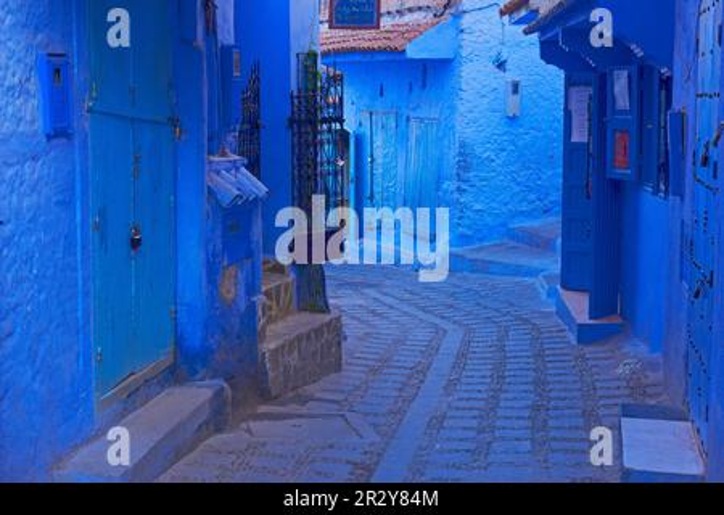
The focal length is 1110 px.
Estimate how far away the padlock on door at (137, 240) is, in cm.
599.2
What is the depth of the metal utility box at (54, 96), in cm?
467.6
